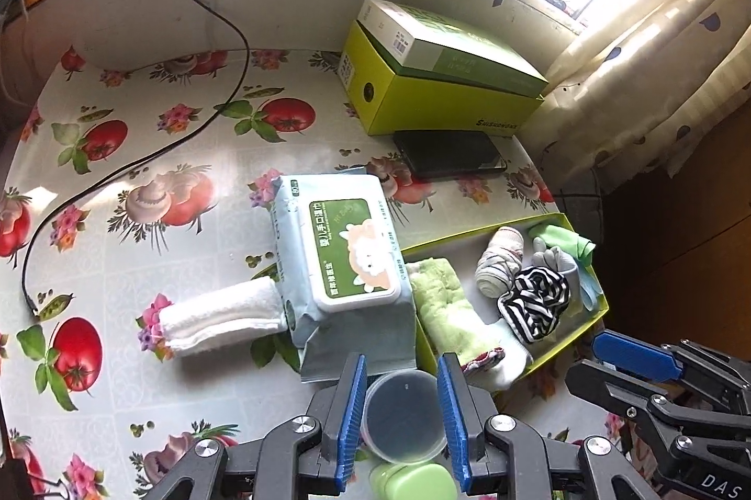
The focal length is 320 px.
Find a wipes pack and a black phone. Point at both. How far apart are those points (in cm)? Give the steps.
Wipes pack: at (344, 282), depth ≈ 22.0 cm
Black phone: at (431, 155), depth ≈ 38.3 cm
Offset in the image plane ≈ 17.8 cm
Depth offset = 38.3 − 22.0 = 16.3 cm
Total distance = √(offset in the image plane² + depth offset²) = √(17.8² + 16.3²) = 24.1 cm
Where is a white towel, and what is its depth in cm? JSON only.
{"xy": [236, 313], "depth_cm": 22.6}
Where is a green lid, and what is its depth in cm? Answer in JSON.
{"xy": [416, 495], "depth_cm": 18.9}
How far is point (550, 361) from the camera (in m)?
0.348
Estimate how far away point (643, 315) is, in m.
0.848
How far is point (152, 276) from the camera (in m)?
0.225
